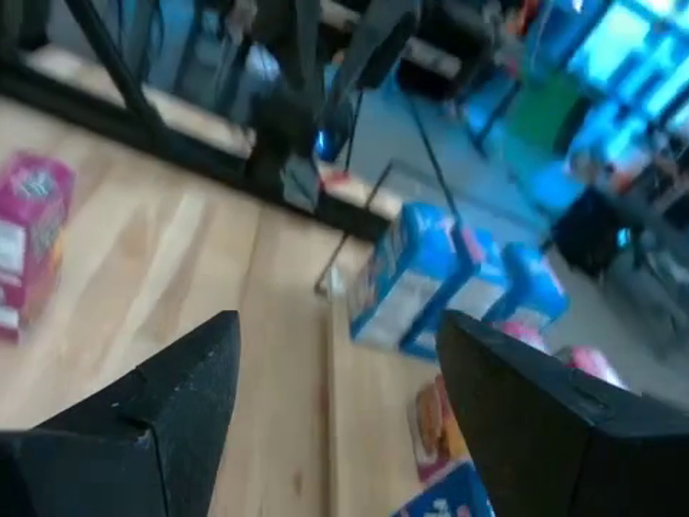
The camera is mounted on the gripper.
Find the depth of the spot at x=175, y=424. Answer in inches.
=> I'd say 2.5 in.
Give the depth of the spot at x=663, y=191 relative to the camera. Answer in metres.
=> It's 3.474 m away.
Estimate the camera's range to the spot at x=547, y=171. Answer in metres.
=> Close to 4.180 m.
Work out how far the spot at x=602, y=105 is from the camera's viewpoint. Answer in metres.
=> Roughly 4.180 m from the viewpoint.
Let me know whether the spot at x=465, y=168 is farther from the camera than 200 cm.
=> Yes.
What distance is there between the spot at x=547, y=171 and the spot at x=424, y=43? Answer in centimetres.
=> Best guess: 429.0 cm.
